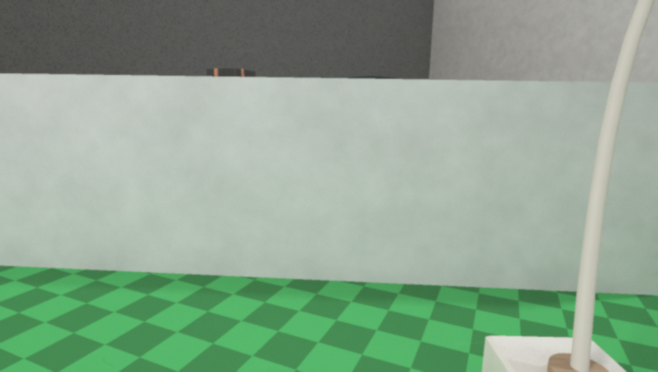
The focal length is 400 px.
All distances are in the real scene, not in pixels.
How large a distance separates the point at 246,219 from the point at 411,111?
0.537 feet

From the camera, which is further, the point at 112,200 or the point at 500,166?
the point at 112,200

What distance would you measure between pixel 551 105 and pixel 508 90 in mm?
35

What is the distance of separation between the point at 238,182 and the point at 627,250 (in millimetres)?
323

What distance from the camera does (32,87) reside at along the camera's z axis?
32.8 cm

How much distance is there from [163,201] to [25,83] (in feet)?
0.482

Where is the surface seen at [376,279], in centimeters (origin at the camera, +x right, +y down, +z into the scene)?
(4.1, 8.0, 34.1)

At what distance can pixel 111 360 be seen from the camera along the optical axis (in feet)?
0.762

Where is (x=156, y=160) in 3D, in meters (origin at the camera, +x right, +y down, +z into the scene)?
(-0.145, -0.022, 0.333)

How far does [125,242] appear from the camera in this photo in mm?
350

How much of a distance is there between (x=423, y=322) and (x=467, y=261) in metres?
0.080

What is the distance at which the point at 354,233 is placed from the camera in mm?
335

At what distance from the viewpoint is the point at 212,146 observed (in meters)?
0.328

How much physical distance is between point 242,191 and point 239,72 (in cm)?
47.7

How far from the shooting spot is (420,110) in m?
0.311

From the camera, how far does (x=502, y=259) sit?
331mm

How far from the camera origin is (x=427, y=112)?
1.021ft

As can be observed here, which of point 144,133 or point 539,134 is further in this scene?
point 144,133

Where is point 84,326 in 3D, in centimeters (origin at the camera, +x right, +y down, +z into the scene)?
(-16.5, 9.5, 26.7)

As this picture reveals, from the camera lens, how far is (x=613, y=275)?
1.073ft
